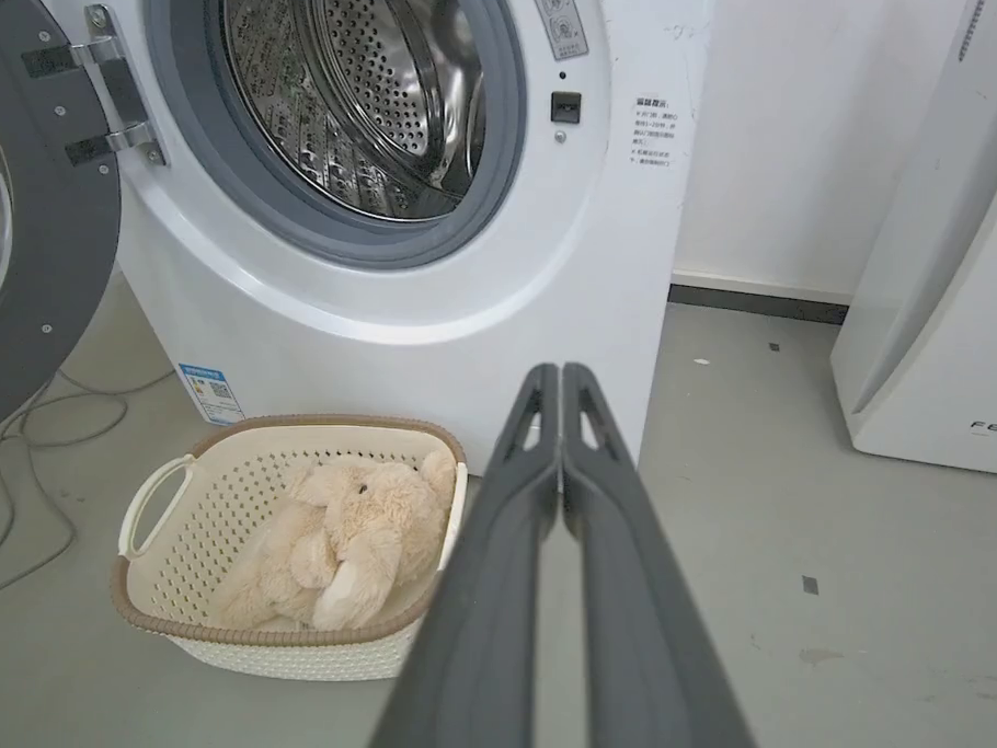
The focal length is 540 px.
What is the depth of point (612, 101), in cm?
38.0
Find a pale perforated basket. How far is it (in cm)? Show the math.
Location: (170, 568)
Opposite edges: (274, 676), (300, 416)
Size in pixels = sqrt((300 - 274)**2 + (676 - 416)**2) = 261 px
Actual size ~ 25.6 cm
Depth = focal length * actual size / size in pixels = 540 * 25.6 / 261 = 53.0 cm
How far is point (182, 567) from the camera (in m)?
0.535
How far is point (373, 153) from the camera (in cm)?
84.0
